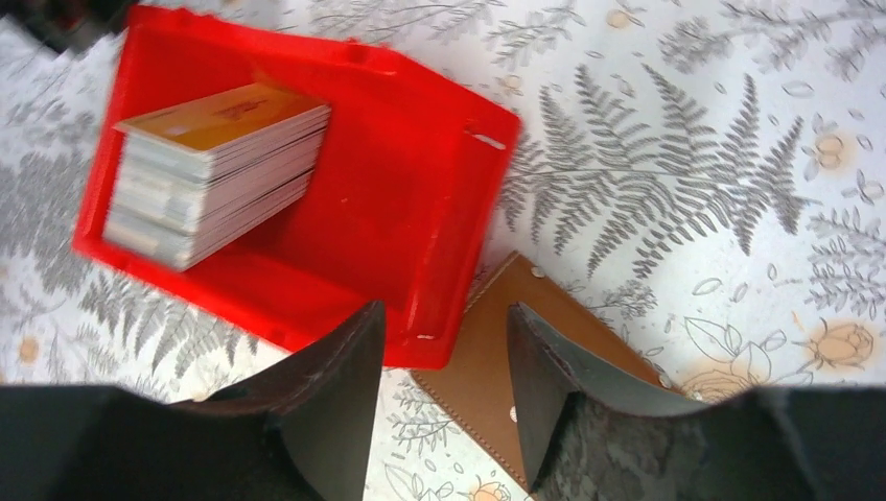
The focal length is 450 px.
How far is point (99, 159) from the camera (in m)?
0.21
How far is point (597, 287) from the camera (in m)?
0.21
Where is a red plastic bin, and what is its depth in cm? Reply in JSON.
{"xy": [376, 239], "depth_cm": 24.9}
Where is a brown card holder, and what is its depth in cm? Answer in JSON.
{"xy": [469, 386], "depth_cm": 21.0}
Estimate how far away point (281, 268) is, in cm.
25.4
